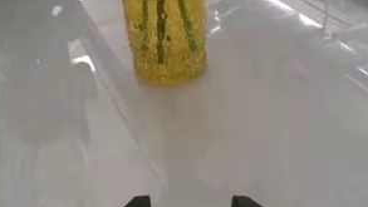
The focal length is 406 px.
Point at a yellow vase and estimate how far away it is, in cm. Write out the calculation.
Location: (161, 7)
Endpoints: (123, 3), (205, 1)
Apparent span = √((205 - 123)² + (3 - 1)²) = 82 px
Actual span ≈ 6.4 cm
Depth = focal length · actual span / apparent span = 406 · 6.4 / 82 = 31.7 cm
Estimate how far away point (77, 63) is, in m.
0.375
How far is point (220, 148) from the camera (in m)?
0.273
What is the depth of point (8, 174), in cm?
27.3
